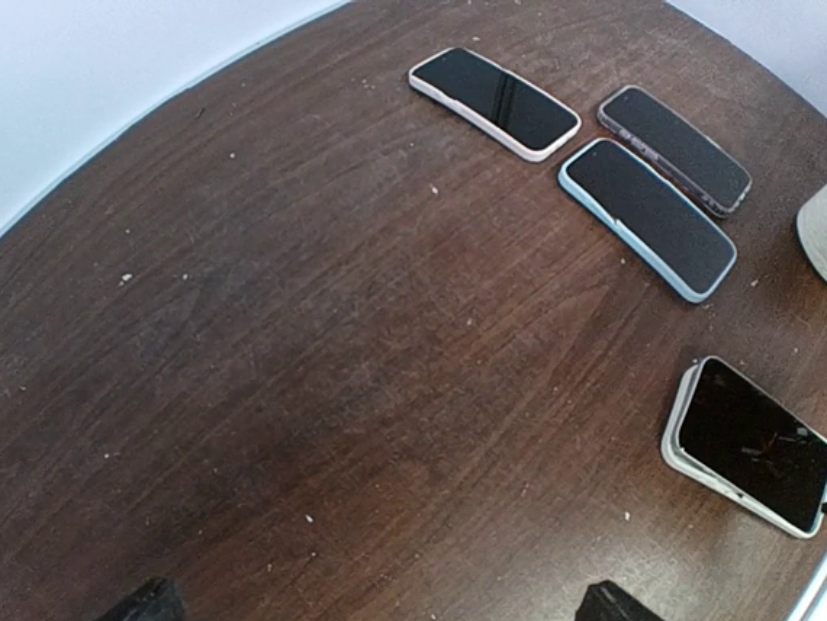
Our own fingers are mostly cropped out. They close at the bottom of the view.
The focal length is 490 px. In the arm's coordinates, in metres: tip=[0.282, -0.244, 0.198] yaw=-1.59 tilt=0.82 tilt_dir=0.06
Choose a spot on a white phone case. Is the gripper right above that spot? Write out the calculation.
White phone case: pixel (420, 86)
Where the gripper would land: (406, 576)
Gap right in the picture: about 0.019 m
Gap up in the picture: about 0.389 m
Picture right, in the arm's axes = (cos(yaw), sin(yaw)) = (cos(-1.59), sin(-1.59)) = (-0.019, -1.000)
Picture up, in the arm's axes = (-sin(yaw), cos(yaw)) = (1.000, -0.019)
Move = gap right * picture right + gap up * picture up = 0.019 * (-0.019, -1.000) + 0.389 * (1.000, -0.019) = (0.389, -0.026) m
New position = tip + move = (0.282, -0.244) + (0.389, -0.026) = (0.671, -0.270) m
Distance to move = sqrt(0.389^2 + (-0.026)^2) = 0.390 m
Lined up (within 0.02 m)? 0.390 >= 0.02, so no
